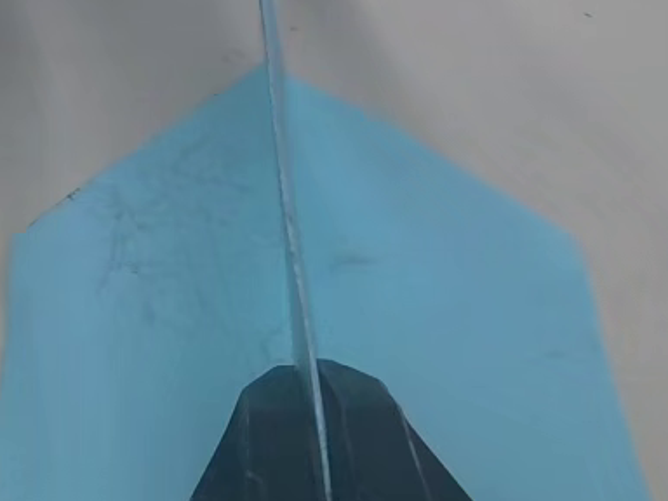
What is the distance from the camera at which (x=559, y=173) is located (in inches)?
6.03

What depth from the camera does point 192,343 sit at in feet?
0.348

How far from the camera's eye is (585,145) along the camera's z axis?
161 mm

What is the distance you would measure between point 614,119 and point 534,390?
82 mm

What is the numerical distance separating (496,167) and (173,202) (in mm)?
69

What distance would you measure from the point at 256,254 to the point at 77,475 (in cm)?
4.6

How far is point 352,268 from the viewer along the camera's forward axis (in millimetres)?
121

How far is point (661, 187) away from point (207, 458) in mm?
116

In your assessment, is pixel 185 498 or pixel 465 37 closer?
pixel 185 498

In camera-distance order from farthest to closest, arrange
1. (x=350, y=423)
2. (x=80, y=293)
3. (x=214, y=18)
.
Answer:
(x=214, y=18) → (x=80, y=293) → (x=350, y=423)

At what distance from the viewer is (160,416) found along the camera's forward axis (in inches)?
3.87

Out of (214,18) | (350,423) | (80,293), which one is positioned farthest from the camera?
(214,18)

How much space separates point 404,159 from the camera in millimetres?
142

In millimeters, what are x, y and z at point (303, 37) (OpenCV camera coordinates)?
(-7, -49, 164)

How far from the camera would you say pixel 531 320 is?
123 mm

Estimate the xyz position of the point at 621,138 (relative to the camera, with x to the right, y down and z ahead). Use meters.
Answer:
(0.064, -0.025, 0.165)

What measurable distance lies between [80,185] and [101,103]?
24 millimetres

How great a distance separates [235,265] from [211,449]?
33 millimetres

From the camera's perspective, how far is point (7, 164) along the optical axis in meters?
0.129

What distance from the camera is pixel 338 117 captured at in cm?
14.6

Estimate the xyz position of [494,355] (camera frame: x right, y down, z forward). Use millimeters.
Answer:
(27, 18, 117)

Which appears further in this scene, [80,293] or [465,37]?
[465,37]

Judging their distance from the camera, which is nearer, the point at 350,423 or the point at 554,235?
the point at 350,423
